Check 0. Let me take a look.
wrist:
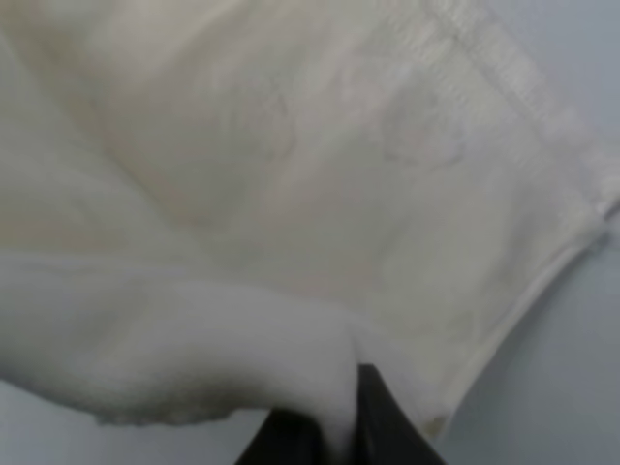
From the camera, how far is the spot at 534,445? The spot at 534,445 sits 21.9 cm from the camera.
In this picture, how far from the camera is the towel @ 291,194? The depth at the towel @ 291,194 is 21.2 cm.
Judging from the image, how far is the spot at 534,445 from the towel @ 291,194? The Euclidean distance from the spot at 534,445 to the towel @ 291,194 measures 12.8 cm.
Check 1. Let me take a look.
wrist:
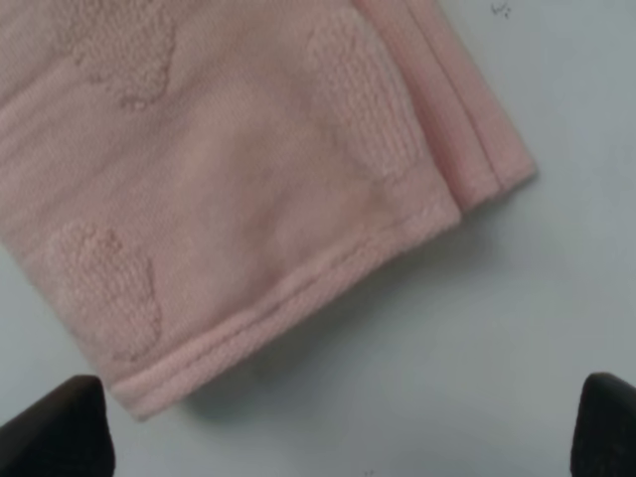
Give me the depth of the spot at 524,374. Looking through the camera, the spot at 524,374 is about 17.3 cm away.
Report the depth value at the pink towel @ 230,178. The distance from the camera to the pink towel @ 230,178 is 15.4 cm.
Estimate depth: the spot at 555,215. The distance from the camera to the spot at 555,215 is 16.2 cm.
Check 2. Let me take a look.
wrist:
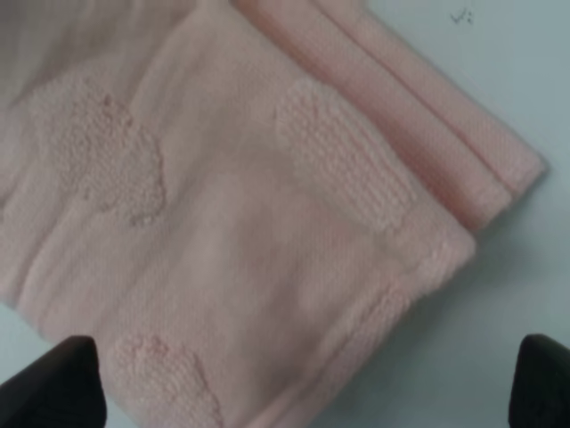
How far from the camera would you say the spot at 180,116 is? The camera is separated from the spot at 180,116 by 14.5 cm.
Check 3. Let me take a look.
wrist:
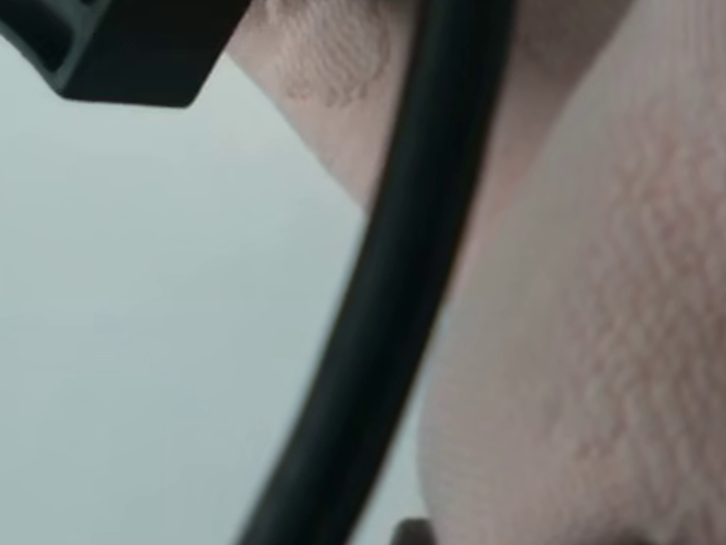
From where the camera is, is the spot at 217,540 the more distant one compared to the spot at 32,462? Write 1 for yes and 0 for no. 0
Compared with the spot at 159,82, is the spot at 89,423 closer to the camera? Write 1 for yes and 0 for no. 0
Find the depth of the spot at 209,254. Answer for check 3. From where the picture was taken, the spot at 209,254 is about 24.4 cm away.
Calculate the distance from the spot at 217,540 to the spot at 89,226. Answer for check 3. The 3D distance between the spot at 217,540 and the spot at 89,226 comes to 7.8 cm.
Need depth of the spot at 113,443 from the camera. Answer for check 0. From the lens, the spot at 113,443 is about 20.6 cm away.
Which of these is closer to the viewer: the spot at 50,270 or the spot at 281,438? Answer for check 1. When the spot at 50,270 and the spot at 281,438 are compared by distance to the camera, the closer is the spot at 50,270.
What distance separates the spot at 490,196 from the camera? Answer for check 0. The depth at the spot at 490,196 is 21.7 cm.
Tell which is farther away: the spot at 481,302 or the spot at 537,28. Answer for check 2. Of the spot at 481,302 and the spot at 537,28, the more remote from the camera is the spot at 481,302.
